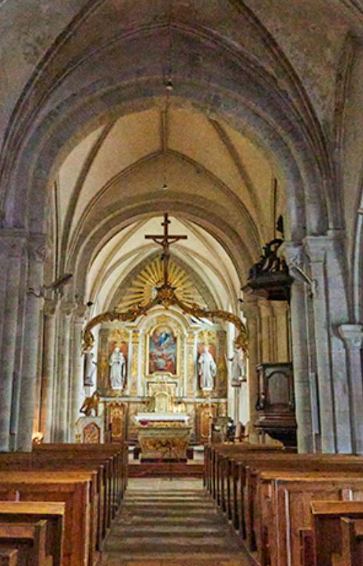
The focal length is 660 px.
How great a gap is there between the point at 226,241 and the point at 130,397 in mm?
13061

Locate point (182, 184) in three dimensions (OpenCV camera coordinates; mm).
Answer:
(24, -2969, 19721)

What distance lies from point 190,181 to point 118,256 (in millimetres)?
9328

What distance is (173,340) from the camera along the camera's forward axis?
32.1 m

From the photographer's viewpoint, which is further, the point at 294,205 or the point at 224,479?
the point at 294,205

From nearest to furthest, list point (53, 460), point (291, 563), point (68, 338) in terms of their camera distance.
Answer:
point (291, 563), point (53, 460), point (68, 338)

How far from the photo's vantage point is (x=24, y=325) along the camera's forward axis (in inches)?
489

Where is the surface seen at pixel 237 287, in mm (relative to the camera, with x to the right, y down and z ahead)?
(2187, 175, 25933)

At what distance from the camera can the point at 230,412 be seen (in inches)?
1167

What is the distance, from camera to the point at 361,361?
12083mm

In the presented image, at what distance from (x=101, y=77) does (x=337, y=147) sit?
4892 mm

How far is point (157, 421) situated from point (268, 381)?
1232 cm

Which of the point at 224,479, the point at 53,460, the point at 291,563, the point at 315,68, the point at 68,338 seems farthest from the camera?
the point at 68,338

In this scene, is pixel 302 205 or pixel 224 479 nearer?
pixel 224 479

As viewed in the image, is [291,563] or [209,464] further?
[209,464]

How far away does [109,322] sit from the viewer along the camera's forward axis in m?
31.9

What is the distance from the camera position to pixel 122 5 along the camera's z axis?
12.0 meters

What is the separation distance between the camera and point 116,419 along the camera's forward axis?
1186 inches

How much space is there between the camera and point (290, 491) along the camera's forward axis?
18.3ft

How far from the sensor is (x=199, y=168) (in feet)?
62.1

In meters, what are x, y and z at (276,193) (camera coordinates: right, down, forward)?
(2.47, -2.33, 17.05)

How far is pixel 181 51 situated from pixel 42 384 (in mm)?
9058

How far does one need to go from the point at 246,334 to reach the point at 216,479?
901 cm
